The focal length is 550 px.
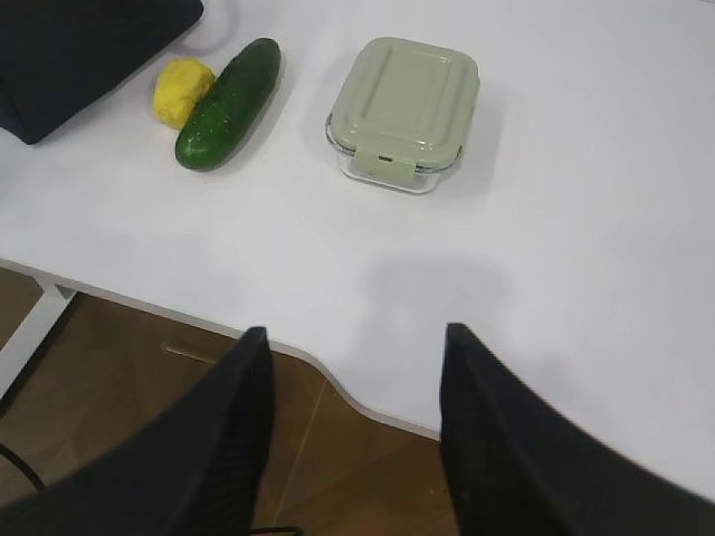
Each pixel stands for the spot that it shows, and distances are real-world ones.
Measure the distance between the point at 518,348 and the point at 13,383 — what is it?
1099 millimetres

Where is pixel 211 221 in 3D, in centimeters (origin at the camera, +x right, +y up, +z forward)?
(-11.8, 2.1, 43.6)

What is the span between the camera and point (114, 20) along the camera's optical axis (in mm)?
459

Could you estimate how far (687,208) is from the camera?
48.4 cm

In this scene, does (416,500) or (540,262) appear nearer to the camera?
(540,262)

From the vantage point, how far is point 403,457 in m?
1.11

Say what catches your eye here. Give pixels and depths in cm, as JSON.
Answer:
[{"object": "lemon", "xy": [182, 92], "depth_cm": 45.6}, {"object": "cucumber", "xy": [228, 103], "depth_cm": 45.3}, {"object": "lunch box", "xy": [406, 111], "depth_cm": 43.5}]

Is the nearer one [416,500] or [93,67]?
[93,67]

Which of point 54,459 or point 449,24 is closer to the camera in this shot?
point 449,24

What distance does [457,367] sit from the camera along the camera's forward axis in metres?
0.10

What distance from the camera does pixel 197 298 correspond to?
39.8cm

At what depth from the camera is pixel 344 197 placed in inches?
18.10

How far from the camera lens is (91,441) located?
41.97 inches

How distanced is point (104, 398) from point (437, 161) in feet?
3.17

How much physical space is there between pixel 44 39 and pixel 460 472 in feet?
1.47

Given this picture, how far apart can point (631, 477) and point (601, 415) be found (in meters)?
0.34

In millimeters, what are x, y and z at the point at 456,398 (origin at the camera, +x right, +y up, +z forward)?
(18, -28, 102)

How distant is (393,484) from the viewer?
107.8cm
